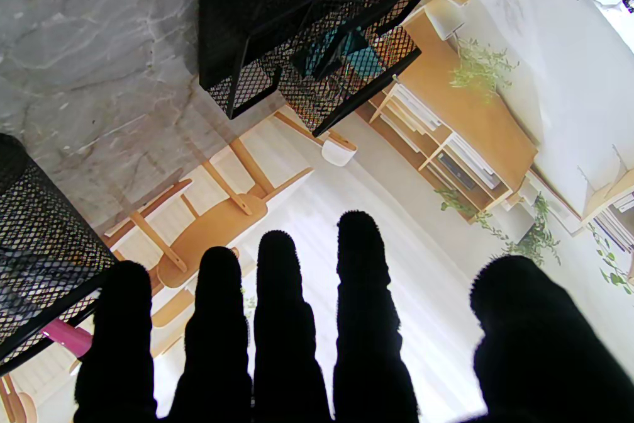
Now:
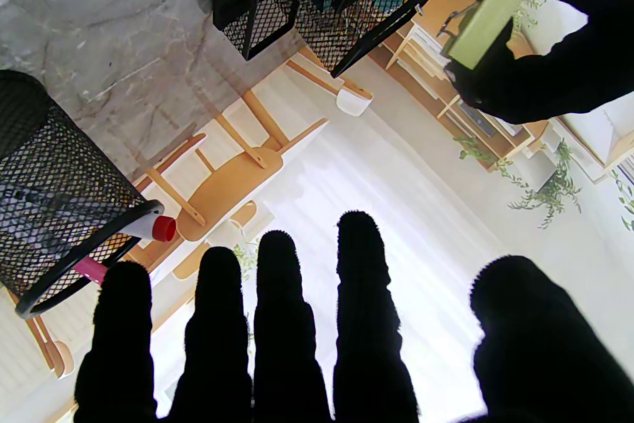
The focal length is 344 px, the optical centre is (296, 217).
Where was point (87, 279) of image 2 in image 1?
[52, 340]
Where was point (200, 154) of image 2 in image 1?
[186, 200]
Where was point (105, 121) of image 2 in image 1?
[87, 171]
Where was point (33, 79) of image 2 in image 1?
[11, 138]
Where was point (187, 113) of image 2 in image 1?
[174, 161]
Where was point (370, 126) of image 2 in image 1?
[354, 176]
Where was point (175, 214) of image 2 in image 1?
[156, 261]
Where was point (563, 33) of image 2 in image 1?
[535, 94]
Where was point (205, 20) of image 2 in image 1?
[191, 81]
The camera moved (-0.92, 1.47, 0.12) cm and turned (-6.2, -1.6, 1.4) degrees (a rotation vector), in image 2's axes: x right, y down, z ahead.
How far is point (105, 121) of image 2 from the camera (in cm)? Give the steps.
Same point in image 1: (87, 171)
Lens distortion: small
Without the rotation = (87, 171) rotated by (6.2, 1.6, -1.4) degrees = (94, 139)
Shift in y = 139 - 121 = 18 px
Pixels from centre = 139 - 217 = -78 px
Depth = (focal length · move down - pixels from centre · move ahead) / shift = (344 · 1.47 - (-78) · 0.12) / 18 = (505.68 - (-9.36)) / 18 = 515.04 / 18 = 28.6 cm
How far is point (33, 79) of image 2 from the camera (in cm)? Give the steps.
Same point in image 1: (11, 138)
Lens distortion: small
Without the rotation = (11, 138) rotated by (6.2, 1.6, -1.4) degrees = (16, 107)
Shift in y = 107 - 79 = 28 px
Pixels from centre = 107 - 217 = -110 px
Depth = (focal length · move down - pixels from centre · move ahead) / shift = (344 · 1.47 - (-110) · 0.12) / 28 = (505.68 - (-13.2)) / 28 = 518.88 / 28 = 18.5 cm
